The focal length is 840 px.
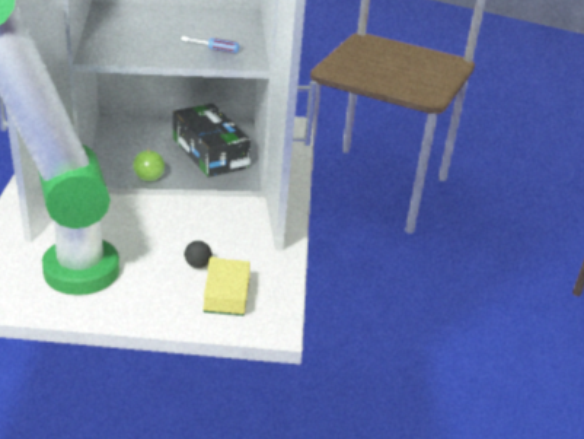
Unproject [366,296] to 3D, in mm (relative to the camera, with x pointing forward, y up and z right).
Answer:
(2457, -227, 219)

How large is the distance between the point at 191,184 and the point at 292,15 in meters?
0.467

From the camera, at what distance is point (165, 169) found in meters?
1.651

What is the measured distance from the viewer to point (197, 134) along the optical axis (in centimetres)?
164.0

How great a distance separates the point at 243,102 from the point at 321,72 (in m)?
0.842

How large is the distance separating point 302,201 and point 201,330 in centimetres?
41.7

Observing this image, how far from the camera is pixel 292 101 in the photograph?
1317mm

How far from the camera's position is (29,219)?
1.417 m

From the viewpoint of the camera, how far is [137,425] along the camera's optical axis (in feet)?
6.509

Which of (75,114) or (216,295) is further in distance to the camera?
(75,114)

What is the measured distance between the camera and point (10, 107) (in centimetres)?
116.3

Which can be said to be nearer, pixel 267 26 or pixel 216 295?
pixel 216 295

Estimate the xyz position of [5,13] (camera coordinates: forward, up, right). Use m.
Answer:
(1.063, 0.258, -0.361)

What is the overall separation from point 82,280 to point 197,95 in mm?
628

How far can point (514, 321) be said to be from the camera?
2.417 metres

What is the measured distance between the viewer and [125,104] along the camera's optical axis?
5.947ft

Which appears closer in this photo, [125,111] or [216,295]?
[216,295]
